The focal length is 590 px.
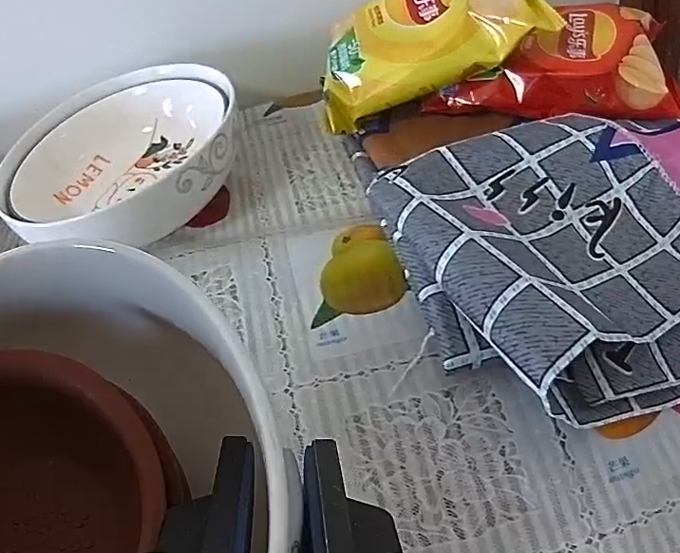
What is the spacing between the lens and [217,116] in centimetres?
41.8

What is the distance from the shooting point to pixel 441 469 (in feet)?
0.87

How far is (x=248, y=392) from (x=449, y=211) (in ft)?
0.73

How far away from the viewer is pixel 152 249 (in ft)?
1.29

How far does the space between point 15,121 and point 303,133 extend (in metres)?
0.27

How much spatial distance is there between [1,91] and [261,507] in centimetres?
50.6

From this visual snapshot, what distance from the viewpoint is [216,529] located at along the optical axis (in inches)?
3.24

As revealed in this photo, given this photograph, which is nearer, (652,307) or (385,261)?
(652,307)

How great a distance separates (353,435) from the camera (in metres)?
0.28

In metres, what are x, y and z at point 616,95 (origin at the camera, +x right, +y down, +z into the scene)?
(0.195, -0.127, 0.363)

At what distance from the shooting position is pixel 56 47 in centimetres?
44.2

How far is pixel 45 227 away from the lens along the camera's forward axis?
331 millimetres

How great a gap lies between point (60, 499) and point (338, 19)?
0.48 meters

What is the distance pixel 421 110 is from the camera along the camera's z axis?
1.427 ft

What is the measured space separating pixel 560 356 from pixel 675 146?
20.1 cm

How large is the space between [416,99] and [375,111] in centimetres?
5.0

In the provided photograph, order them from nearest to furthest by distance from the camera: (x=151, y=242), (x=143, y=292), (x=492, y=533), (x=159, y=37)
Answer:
(x=143, y=292) → (x=492, y=533) → (x=151, y=242) → (x=159, y=37)

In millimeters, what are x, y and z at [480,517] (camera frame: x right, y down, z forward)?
(66, 108, 246)

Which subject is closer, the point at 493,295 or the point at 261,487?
the point at 261,487

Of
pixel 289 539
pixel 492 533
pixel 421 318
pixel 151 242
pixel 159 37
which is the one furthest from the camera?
pixel 159 37

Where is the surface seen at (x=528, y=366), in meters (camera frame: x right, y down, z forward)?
(0.077, 0.035, 0.227)

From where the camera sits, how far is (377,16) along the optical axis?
412 mm

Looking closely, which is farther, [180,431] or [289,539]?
[180,431]
